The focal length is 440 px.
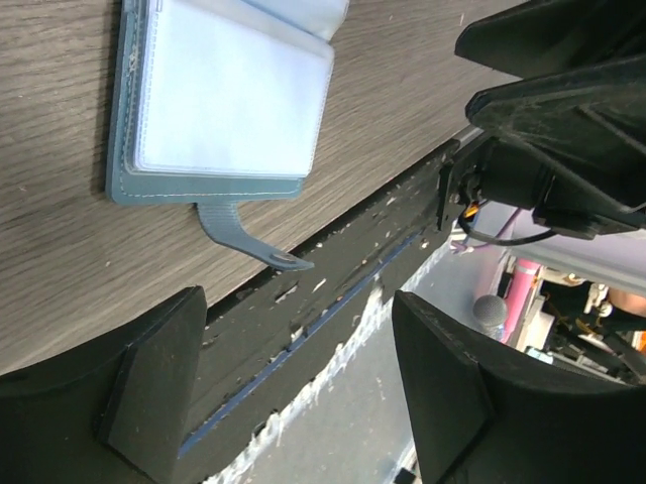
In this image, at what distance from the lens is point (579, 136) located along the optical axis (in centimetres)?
16.6

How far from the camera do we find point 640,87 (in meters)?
0.144

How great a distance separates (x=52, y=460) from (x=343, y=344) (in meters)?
0.285

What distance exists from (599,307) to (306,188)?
1308 millimetres

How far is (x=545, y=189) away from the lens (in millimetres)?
418

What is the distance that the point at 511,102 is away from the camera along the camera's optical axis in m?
0.154

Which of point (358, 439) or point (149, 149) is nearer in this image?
point (149, 149)

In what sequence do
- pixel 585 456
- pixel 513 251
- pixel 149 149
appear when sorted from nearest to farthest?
pixel 585 456, pixel 149 149, pixel 513 251

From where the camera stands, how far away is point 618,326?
124.6 cm

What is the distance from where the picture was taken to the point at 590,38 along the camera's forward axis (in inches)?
7.11

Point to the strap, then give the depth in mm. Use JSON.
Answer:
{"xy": [246, 236], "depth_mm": 192}

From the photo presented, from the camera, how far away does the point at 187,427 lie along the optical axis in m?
0.215

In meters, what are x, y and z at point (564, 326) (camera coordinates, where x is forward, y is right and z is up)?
(1.348, 0.734, -0.257)

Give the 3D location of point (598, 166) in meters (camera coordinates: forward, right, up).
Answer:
(0.178, 0.110, 0.030)

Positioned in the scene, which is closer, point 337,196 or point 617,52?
point 617,52

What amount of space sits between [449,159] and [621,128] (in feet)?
0.804

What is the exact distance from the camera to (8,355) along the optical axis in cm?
13.1

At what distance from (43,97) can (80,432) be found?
0.309ft
